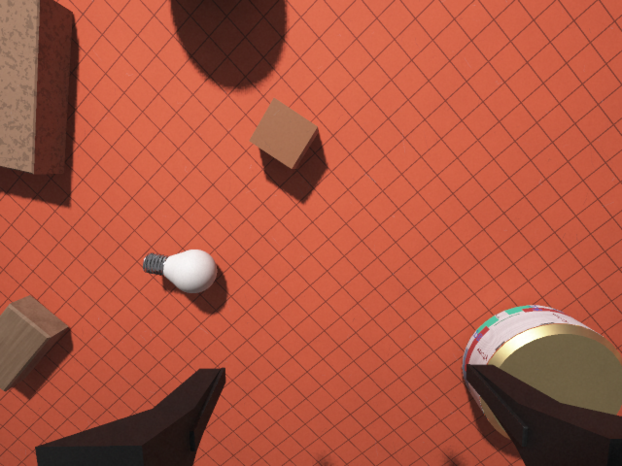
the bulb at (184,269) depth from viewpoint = 19.4 cm
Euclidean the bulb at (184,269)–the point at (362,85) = 15.6 cm
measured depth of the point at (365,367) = 23.0 cm
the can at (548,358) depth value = 18.4 cm
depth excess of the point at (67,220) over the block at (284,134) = 4.1 cm
